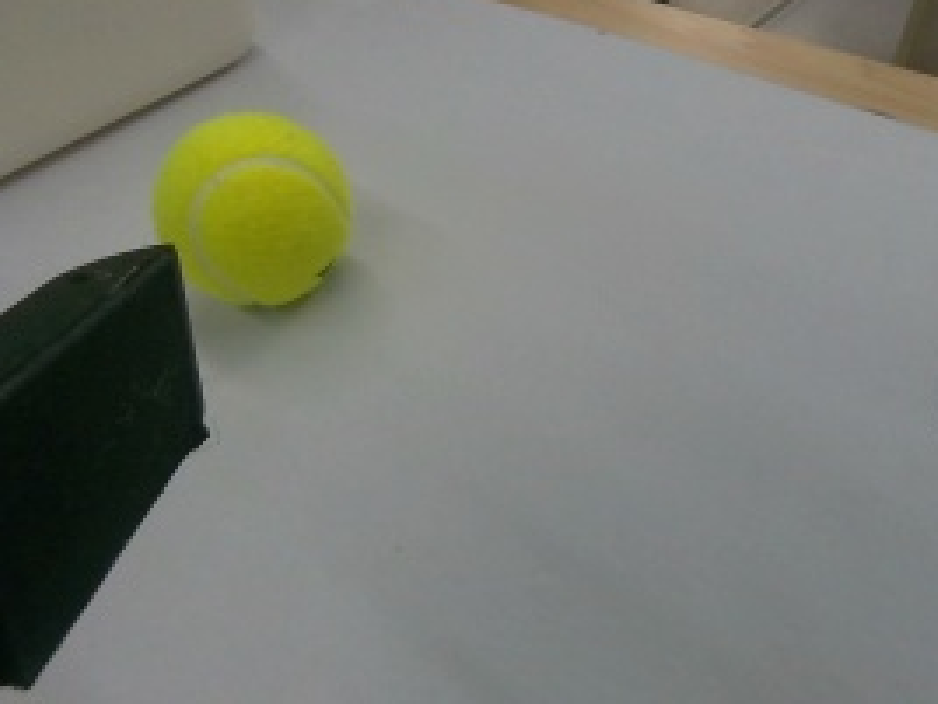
### Let me know whether the yellow-green tennis ball exceeds 5.2in in width.
A) No
B) Yes
A)

